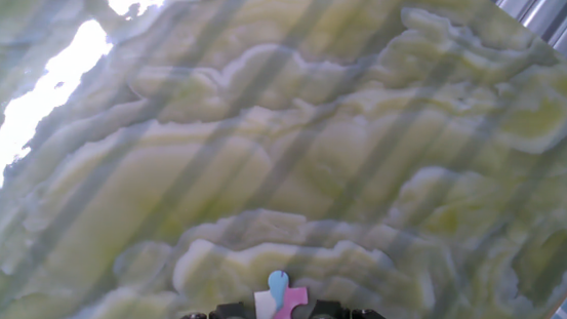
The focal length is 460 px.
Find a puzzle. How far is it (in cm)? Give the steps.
Position in the image: (278, 301)
Opposite edges: (254, 299), (306, 295)
Size in pixels = √((306 − 254)² + (299 − 295)²) = 52 px
True size ≈ 3.0 cm
Depth = focal length × true size ÷ size in pixels = 460 × 3.0 ÷ 52 = 26.5 cm
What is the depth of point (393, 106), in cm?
26.9
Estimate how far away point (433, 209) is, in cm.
26.8
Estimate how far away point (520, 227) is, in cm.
26.9
